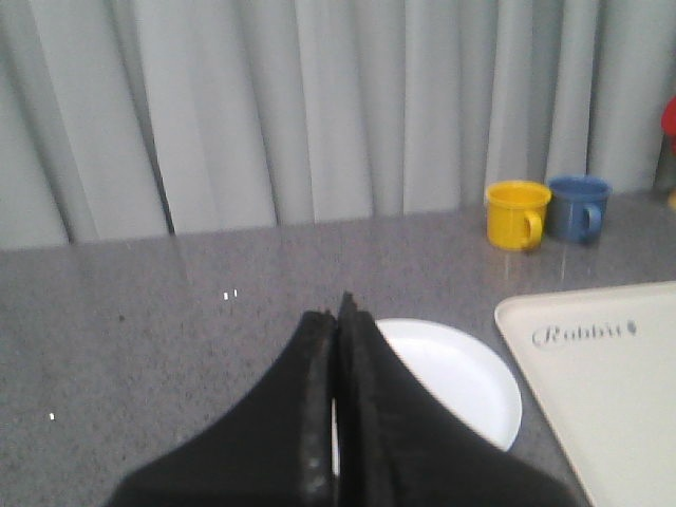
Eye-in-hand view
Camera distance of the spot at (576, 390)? 0.432 meters
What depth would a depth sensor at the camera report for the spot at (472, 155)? 0.754 meters
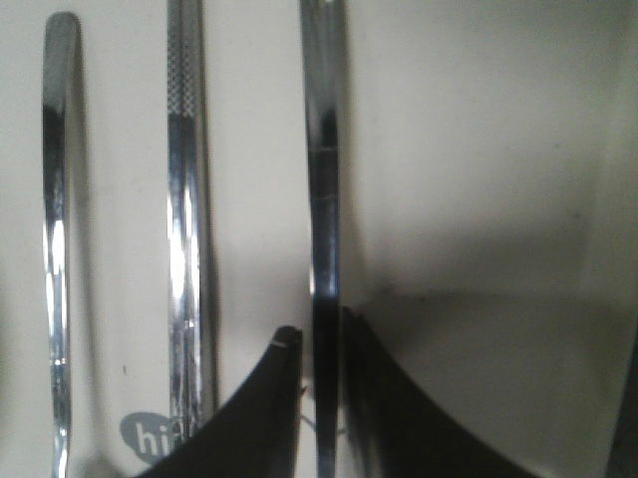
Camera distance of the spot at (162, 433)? 0.151 meters
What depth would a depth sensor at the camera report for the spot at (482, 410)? 0.120 meters
